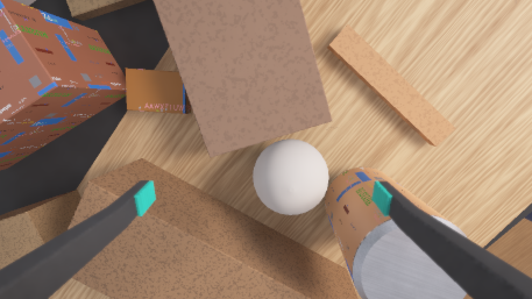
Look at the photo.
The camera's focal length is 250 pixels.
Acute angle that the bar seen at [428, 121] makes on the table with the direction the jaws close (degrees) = 41
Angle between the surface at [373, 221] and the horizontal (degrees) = 89
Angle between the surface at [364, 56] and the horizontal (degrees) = 0
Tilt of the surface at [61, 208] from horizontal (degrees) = 90
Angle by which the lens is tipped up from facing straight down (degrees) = 12
